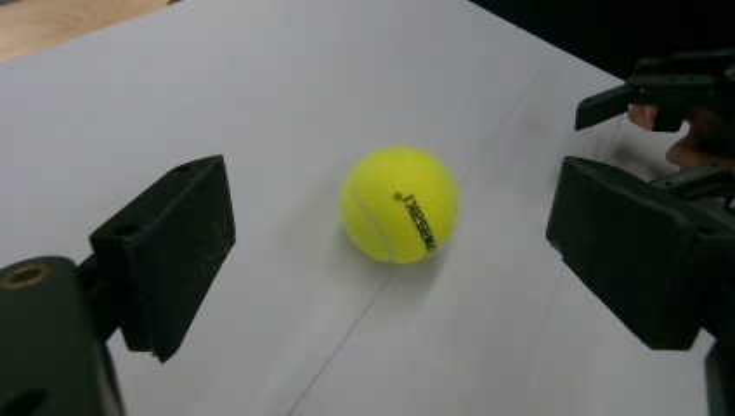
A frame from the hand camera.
### check: width of the yellow-green tennis ball < 4 cm?
a. No
b. Yes
a. No

### What is the depth value of the yellow-green tennis ball?
a. 30.3 cm
b. 6.9 cm
c. 18.5 cm
d. 11.3 cm
c. 18.5 cm

